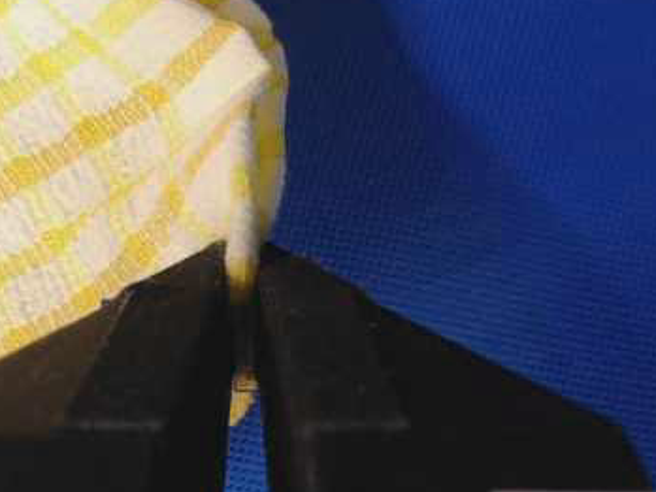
Depth estimate for point x=251, y=298, please. Measure in inches. Answer: Point x=251, y=298 sits 5.4 inches from the camera.
Tell me: point x=36, y=85 or point x=170, y=474, which is nearer the camera? Answer: Of point x=170, y=474 and point x=36, y=85, the one nearer the lens is point x=170, y=474.
What's the depth to point x=534, y=87? Measure in inches. Answer: The distance from the camera to point x=534, y=87 is 8.8 inches.
What distance separates point x=10, y=411 from the camera? Measure in inches. Answer: Point x=10, y=411 is at a depth of 3.5 inches.
Work out how far point x=68, y=477 is from the camera's viewpoint. Measure in inches. Answer: Point x=68, y=477 has a depth from the camera of 3.1 inches.
So how far away from us is point x=144, y=325 in this picture? Measure in inches. Answer: Judging by eye, point x=144, y=325 is 4.4 inches from the camera.
